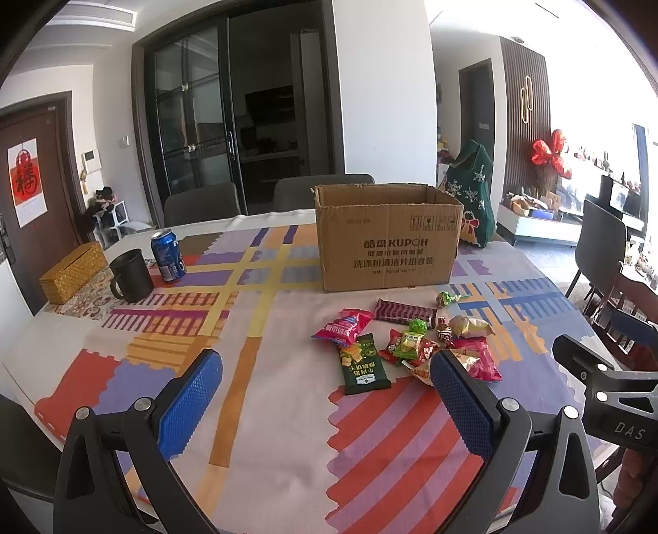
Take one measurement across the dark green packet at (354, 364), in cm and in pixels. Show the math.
True span ≈ 4.6 cm
Opposite edges: (341, 367), (380, 360)
Apparent span = √((380 - 341)² + (367 - 360)²) = 40 px
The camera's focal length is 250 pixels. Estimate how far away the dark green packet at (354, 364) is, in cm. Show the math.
Depth = focal length · true span / apparent span = 250 · 4.6 / 40 = 28.8 cm
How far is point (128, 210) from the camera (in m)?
1.599
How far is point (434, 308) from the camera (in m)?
0.366
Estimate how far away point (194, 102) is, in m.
1.290
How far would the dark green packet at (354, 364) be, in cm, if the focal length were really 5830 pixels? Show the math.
Depth = focal length · true span / apparent span = 5830 · 4.6 / 40 = 670.4 cm
